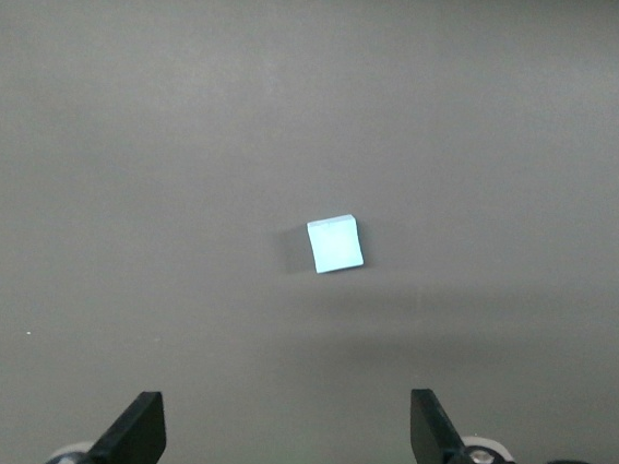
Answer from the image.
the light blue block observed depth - 53.6 centimeters
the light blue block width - 5.7 centimeters
